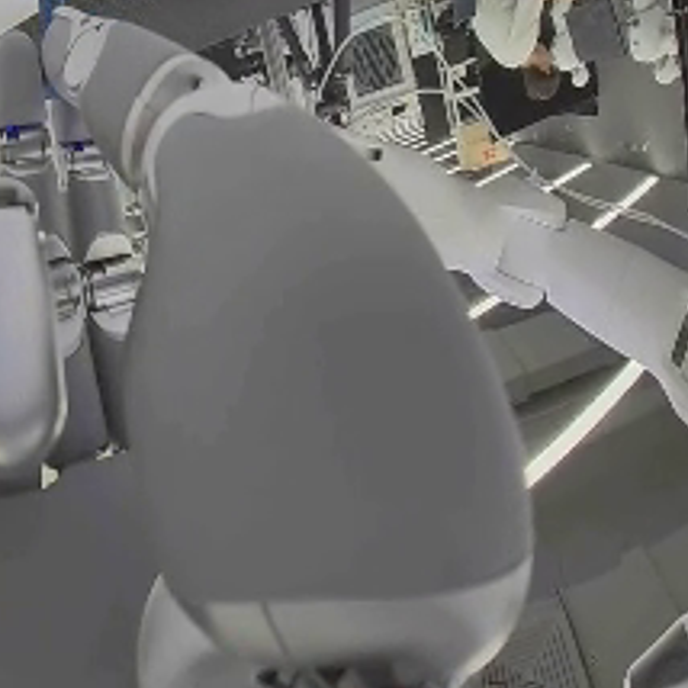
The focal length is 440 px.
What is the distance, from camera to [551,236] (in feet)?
1.543

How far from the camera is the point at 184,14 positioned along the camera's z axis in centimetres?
38.5

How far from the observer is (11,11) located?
0.213 m

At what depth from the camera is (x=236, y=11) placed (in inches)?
17.50

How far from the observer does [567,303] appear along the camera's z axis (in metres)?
0.480

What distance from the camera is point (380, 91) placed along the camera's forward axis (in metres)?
2.409
